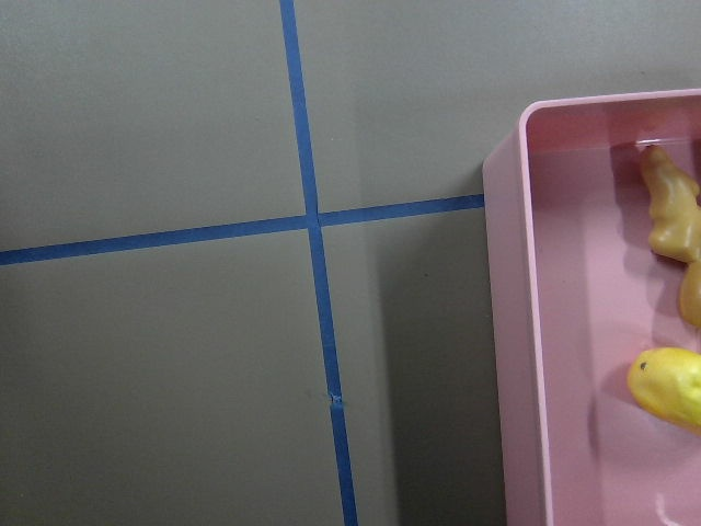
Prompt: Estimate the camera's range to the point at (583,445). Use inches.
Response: 15.1

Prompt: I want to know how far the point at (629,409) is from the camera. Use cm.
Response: 38.4

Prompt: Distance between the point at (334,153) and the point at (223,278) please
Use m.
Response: 0.123

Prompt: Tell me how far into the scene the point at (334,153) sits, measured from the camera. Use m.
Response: 0.375

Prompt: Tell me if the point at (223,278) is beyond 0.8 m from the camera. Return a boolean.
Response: false

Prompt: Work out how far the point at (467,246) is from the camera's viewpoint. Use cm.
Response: 38.1

